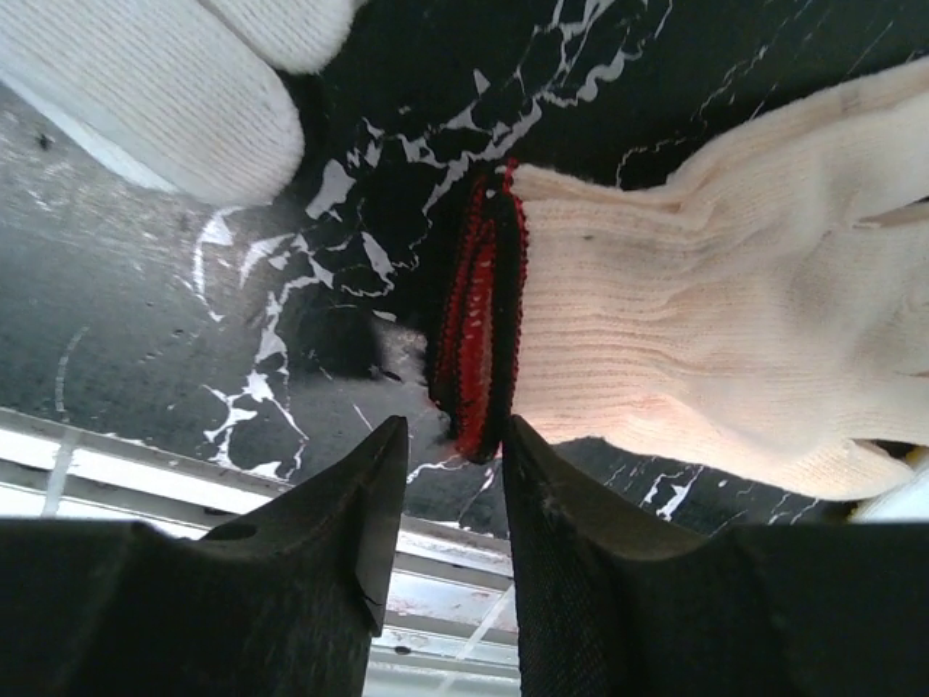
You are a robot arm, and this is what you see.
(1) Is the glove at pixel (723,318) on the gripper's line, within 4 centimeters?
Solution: no
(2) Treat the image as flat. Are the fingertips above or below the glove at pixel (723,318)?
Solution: below
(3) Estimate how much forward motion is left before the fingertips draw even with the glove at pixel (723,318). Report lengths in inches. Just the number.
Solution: 1.0
